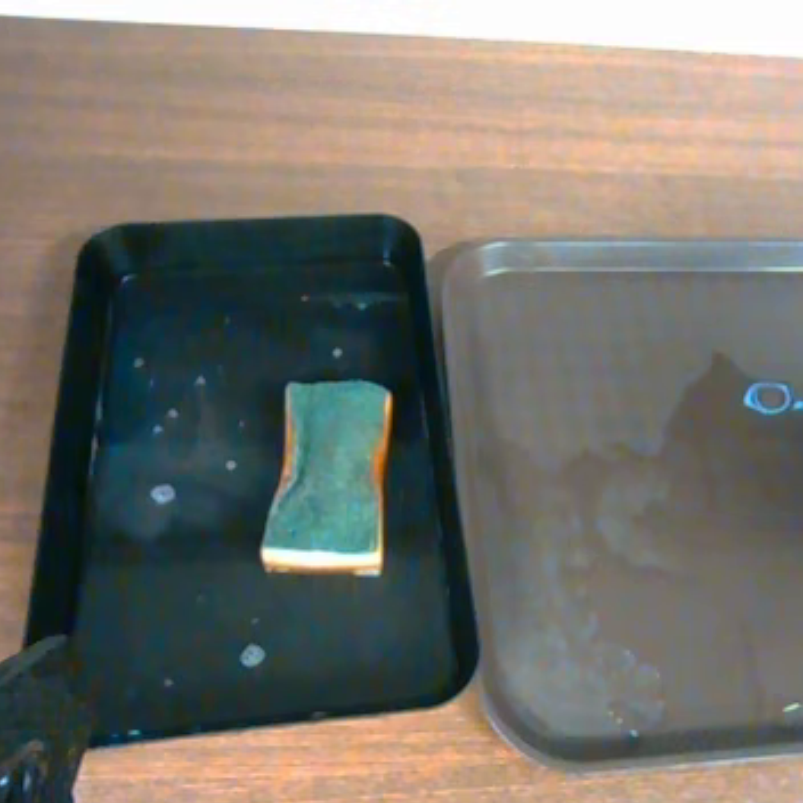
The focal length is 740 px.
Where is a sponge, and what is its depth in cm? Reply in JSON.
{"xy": [331, 477], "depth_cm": 35.4}
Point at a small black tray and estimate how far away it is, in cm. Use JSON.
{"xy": [185, 459], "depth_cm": 38.1}
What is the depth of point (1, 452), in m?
0.377
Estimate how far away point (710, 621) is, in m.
0.367
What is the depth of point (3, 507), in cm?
36.3
